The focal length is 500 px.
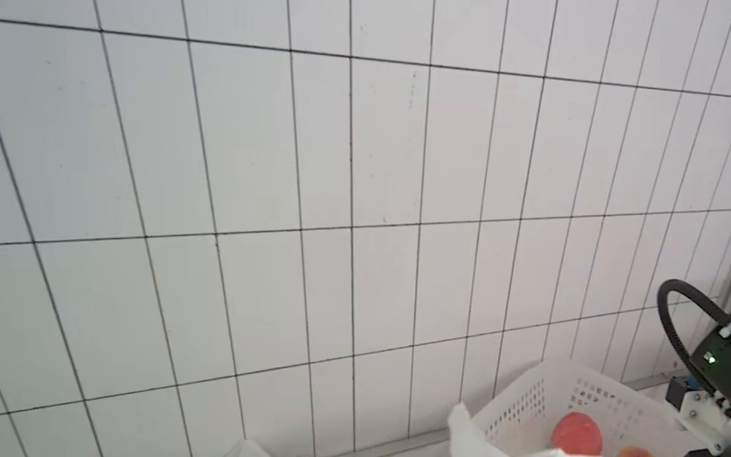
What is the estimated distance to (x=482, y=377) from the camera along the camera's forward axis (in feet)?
2.286

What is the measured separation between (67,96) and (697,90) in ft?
2.223

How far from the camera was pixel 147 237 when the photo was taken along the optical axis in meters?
0.532

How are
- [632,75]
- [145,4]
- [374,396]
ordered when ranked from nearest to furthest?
[145,4]
[632,75]
[374,396]

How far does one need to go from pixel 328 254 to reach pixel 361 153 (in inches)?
4.31

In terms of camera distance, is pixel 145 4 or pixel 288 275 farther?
pixel 288 275

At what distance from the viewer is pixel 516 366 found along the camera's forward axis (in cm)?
70.8

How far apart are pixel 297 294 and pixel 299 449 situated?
21.3 centimetres

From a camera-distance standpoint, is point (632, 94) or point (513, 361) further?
point (513, 361)

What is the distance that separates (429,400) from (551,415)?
177mm

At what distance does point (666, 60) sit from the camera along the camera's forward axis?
589 mm

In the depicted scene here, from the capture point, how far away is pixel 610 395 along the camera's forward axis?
60.5 cm

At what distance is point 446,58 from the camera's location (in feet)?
1.752

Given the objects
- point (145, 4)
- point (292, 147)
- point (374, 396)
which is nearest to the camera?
point (145, 4)

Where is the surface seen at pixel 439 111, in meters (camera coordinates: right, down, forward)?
(0.084, -0.114, 0.551)

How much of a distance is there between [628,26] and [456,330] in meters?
0.406

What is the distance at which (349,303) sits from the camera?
1.986 feet

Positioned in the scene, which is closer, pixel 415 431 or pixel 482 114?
pixel 482 114

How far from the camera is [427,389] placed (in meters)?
0.680

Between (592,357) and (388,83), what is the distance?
519 millimetres

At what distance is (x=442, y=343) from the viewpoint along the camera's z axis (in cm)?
65.9

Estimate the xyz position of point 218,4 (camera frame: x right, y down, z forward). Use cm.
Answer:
(-10.8, -16.5, 48.2)

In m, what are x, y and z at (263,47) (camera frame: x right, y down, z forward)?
(-0.079, -0.142, 0.499)
